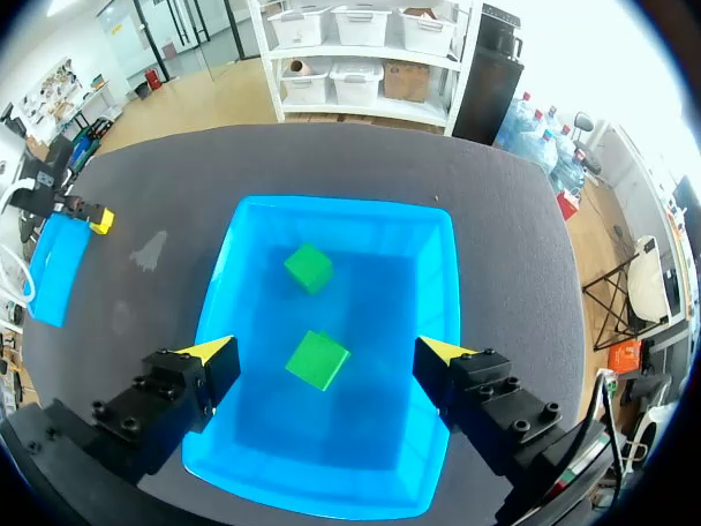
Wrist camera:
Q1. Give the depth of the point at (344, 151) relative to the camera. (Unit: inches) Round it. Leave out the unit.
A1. 12

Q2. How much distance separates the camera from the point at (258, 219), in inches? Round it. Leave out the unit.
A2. 8

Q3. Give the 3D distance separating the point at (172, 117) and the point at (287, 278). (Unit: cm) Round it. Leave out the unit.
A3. 273

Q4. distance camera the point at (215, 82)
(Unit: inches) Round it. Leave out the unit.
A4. 75

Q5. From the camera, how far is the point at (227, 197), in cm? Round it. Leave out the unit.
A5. 28

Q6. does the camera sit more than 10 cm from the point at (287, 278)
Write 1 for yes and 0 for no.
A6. 1

